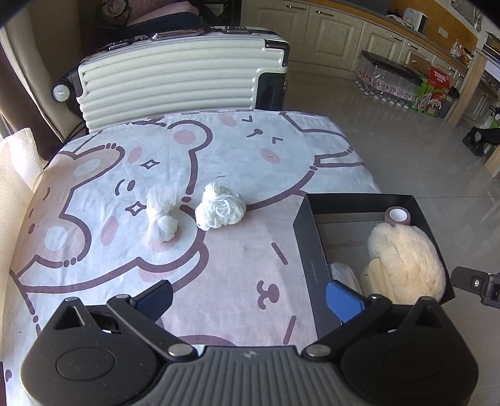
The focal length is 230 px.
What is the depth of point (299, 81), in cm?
105.5
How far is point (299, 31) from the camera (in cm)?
91.8
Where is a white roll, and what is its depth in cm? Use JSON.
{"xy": [342, 273], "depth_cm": 25.6}
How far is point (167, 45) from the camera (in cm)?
33.1
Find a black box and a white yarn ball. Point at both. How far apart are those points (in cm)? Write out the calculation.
Black box: pixel (308, 250), depth ~ 27.9 cm
White yarn ball: pixel (220, 210), depth ~ 29.8 cm
Offset in the image plane ~ 12.0 cm
Depth offset = 29.8 - 27.9 = 1.9 cm
Straight-line distance = sqrt(offset in the image plane**2 + depth offset**2) = sqrt(12.0**2 + 1.9**2) = 12.1 cm
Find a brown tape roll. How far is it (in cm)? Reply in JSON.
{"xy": [397, 215], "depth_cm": 31.0}
